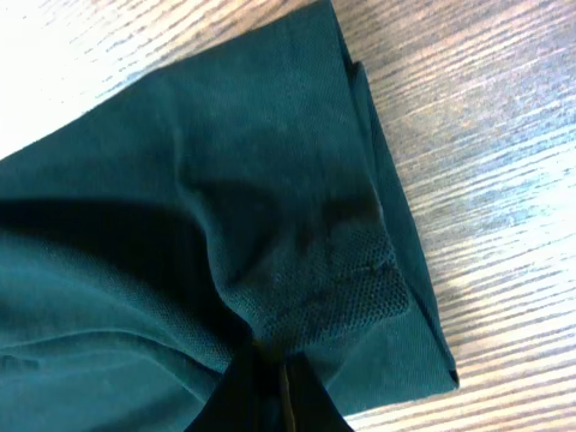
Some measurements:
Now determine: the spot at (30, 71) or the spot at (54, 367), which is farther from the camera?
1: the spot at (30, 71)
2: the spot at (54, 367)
2
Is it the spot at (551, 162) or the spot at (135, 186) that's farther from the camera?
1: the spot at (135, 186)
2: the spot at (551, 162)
1
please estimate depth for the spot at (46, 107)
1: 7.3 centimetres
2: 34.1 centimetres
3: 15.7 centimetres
3
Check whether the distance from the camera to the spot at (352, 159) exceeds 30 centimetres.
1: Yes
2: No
2
